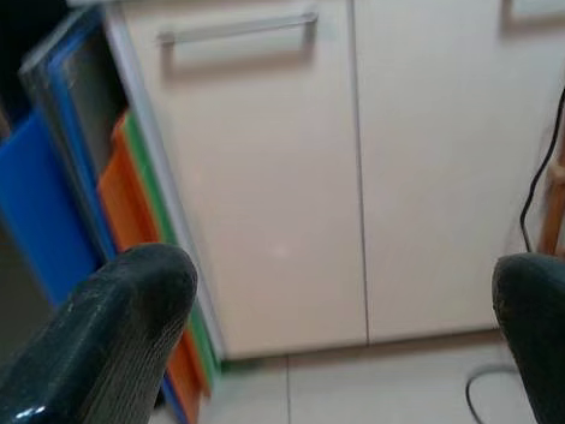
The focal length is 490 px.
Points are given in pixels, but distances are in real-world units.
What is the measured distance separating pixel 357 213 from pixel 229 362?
478mm

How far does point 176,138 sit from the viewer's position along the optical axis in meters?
0.71

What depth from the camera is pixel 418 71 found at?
0.66 metres

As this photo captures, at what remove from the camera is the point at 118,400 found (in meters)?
0.07

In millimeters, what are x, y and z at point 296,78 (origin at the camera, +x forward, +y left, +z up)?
(664, -19, 179)

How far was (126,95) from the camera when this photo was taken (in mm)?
689

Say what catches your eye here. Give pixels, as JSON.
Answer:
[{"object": "cream cabinet", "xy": [262, 165]}]

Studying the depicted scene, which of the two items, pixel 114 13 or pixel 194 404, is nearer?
pixel 114 13

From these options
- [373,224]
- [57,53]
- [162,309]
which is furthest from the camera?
[373,224]

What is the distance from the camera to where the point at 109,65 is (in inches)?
27.17

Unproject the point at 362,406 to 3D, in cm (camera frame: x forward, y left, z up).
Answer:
(92.0, -15.1, -36.9)

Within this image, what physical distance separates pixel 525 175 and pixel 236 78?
460 mm

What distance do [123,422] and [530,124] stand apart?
29.45 inches

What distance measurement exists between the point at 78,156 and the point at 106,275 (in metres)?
0.58

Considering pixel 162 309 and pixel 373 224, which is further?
pixel 373 224

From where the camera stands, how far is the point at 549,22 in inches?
24.27

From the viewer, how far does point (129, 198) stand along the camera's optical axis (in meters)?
0.71

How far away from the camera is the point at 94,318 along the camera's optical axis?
6.8cm
